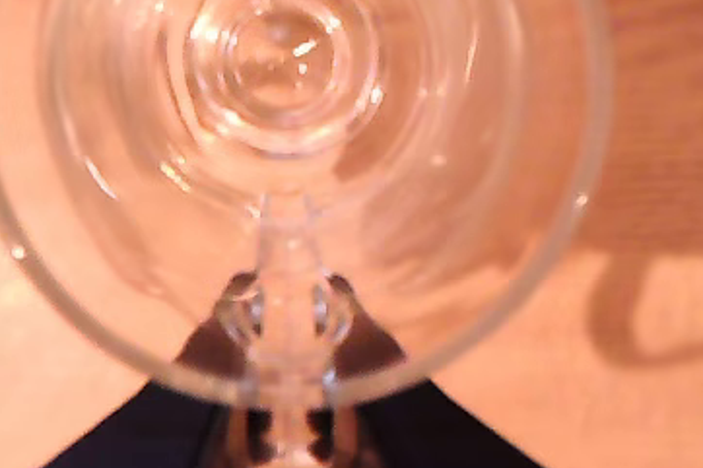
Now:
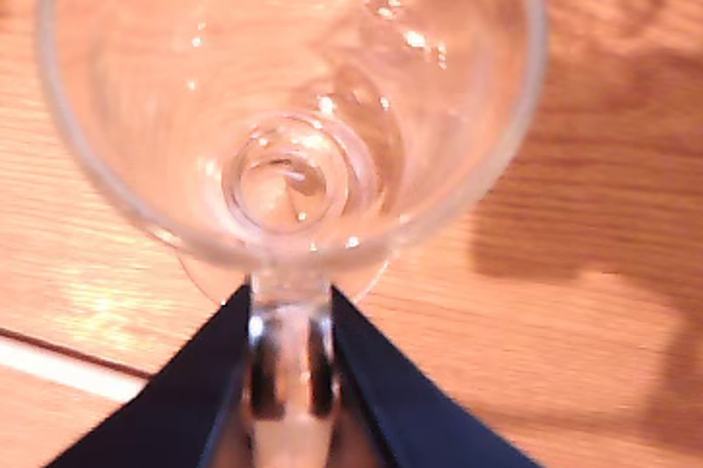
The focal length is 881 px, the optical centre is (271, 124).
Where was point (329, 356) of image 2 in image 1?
on the gripper
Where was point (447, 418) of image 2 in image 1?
on the gripper
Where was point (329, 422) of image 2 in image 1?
on the gripper
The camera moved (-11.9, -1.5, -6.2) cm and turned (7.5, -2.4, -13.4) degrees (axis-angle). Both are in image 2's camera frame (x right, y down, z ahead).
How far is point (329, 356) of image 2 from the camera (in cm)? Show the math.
Match in image 1: it moves with the camera, so can't triangulate
Depth ≈ 10.8 cm
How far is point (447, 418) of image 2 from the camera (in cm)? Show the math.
Match in image 1: it moves with the camera, so can't triangulate
Depth ≈ 9.2 cm
